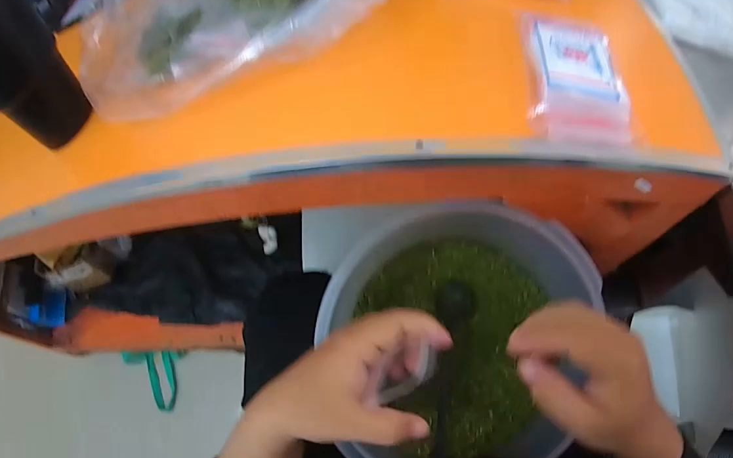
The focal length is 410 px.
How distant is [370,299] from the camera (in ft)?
1.40

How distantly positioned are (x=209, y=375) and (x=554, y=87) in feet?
3.77

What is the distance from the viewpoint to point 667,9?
35.1cm

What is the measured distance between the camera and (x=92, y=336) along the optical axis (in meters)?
1.03

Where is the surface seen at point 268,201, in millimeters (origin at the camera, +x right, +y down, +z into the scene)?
(-79, -23, 318)

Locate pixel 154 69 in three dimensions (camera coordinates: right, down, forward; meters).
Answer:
(-0.196, -0.153, 0.315)

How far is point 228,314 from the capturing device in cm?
99.2

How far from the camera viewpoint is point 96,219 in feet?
1.03

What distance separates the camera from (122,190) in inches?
12.09

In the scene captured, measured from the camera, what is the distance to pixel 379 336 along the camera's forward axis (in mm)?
239

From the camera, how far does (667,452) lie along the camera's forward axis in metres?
0.17

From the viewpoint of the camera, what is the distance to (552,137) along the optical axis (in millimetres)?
265

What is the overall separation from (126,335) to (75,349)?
276 millimetres

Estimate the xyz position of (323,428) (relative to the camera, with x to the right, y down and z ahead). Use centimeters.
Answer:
(-2.7, 11.4, 21.3)
